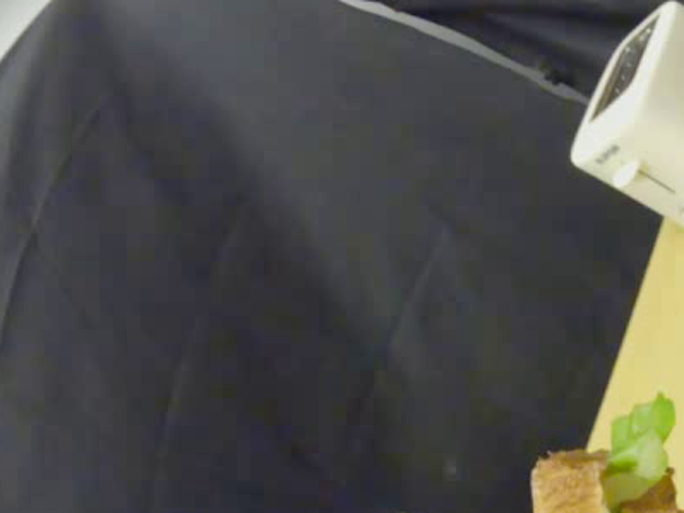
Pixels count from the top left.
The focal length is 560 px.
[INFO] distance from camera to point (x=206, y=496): 0.821 meters
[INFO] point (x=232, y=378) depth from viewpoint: 0.837 meters
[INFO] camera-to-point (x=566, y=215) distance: 0.790 meters
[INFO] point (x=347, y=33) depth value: 0.863 meters
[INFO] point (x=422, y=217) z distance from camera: 0.820 meters
